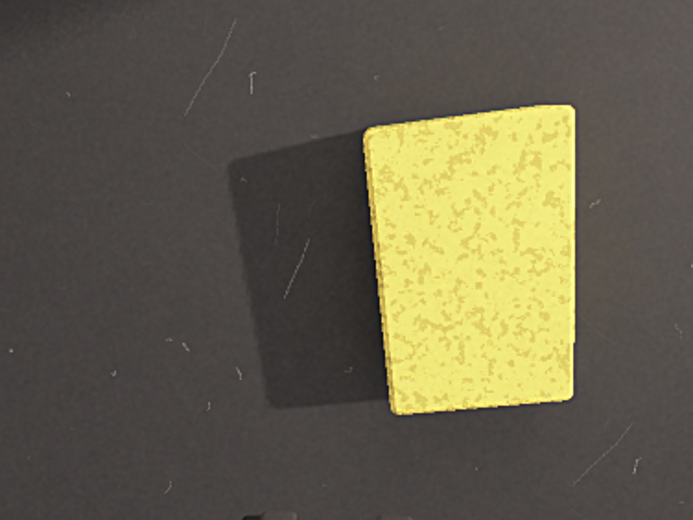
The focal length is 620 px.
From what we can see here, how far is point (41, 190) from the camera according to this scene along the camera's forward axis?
255 millimetres

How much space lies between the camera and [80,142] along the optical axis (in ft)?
0.822

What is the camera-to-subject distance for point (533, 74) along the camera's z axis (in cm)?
24.0

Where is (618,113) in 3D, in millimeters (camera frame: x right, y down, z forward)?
(101, -54, 243)

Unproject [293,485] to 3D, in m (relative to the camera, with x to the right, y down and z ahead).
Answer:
(-0.025, 0.107, 0.285)

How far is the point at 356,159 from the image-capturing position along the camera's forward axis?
249mm

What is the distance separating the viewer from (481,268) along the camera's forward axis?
0.222m

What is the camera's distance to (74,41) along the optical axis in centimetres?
24.2

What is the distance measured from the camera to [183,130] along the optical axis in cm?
24.8

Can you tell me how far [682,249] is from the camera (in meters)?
0.254
